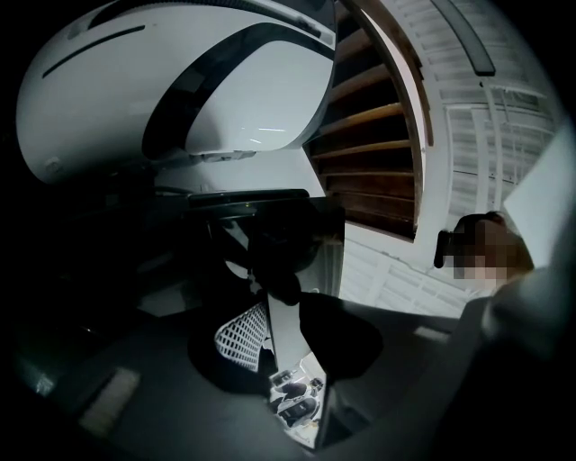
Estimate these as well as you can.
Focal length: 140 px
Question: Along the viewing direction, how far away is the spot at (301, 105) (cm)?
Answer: Approx. 26.5 centimetres

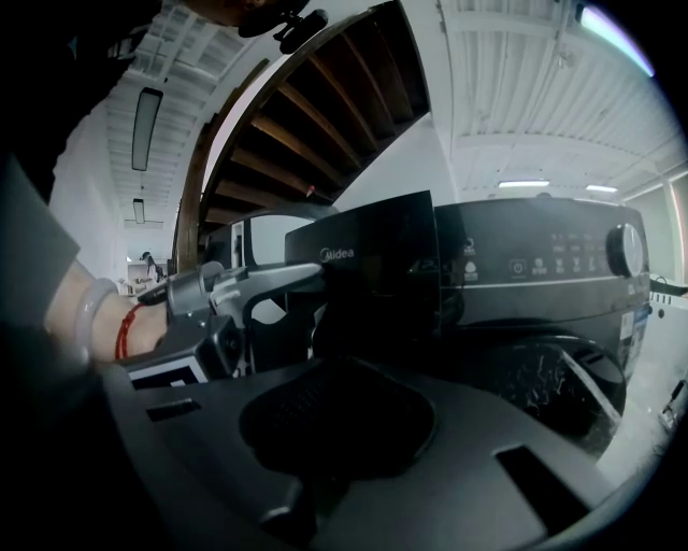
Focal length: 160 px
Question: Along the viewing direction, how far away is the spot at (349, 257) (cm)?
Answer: Approx. 16.6 centimetres

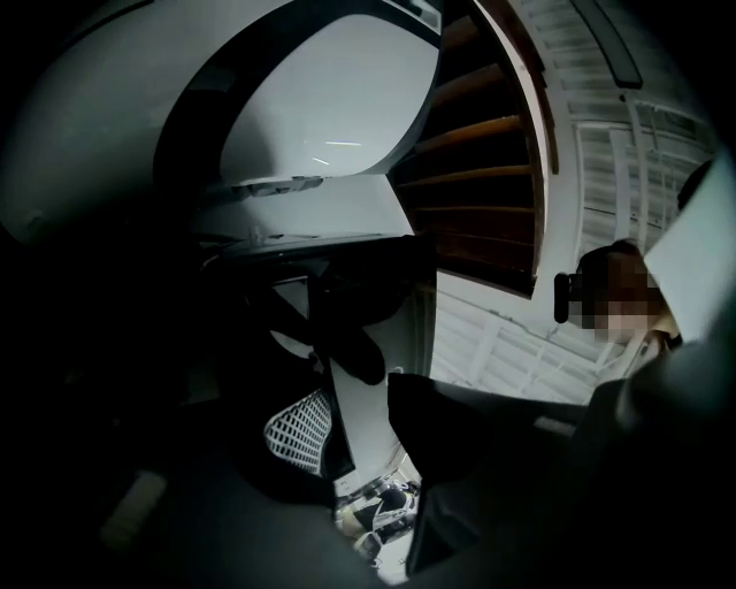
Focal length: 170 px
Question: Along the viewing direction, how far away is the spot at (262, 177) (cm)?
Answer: Approx. 26.6 centimetres

